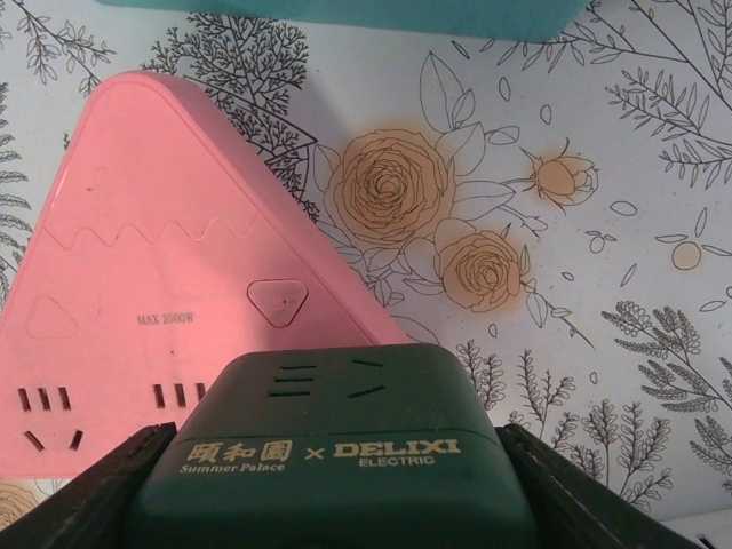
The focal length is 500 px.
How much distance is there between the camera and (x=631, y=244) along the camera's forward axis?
168 mm

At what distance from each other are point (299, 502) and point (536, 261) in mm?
127

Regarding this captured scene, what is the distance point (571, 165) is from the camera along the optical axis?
0.17m

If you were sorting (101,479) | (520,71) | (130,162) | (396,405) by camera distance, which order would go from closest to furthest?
(101,479) → (396,405) → (130,162) → (520,71)

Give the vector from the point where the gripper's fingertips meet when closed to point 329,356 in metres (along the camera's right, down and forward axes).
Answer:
(-0.001, -0.016, 0.012)

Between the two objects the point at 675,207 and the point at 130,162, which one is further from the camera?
the point at 675,207

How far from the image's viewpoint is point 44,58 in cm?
15.9

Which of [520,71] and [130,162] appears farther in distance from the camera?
[520,71]

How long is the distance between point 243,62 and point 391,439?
0.13 metres

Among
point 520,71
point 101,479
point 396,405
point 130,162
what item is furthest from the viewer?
point 520,71

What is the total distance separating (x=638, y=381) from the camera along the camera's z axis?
17.4cm

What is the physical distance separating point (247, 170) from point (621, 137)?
11.9 centimetres

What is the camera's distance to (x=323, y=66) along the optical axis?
160 millimetres

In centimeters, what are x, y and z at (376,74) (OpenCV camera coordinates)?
(0.3, -6.5, 16.1)

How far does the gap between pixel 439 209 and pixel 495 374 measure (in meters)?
0.06

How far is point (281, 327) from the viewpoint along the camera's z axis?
0.13m

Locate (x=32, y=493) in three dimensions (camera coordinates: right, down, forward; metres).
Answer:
(-0.128, 0.084, 0.177)

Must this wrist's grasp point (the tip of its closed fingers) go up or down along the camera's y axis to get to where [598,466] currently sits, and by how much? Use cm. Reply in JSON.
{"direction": "down", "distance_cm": 3.2}

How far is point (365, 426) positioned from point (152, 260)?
80 mm

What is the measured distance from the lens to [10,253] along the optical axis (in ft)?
0.55

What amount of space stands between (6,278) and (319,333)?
12.5 cm

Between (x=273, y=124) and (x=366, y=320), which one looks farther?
(x=273, y=124)

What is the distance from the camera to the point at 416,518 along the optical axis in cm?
6.4

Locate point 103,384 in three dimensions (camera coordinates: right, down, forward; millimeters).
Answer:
(-77, 33, 139)

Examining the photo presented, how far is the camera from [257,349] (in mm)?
134

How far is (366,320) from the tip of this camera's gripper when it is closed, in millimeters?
44

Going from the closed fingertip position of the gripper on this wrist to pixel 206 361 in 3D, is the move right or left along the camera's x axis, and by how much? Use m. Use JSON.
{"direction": "left", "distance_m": 0.038}
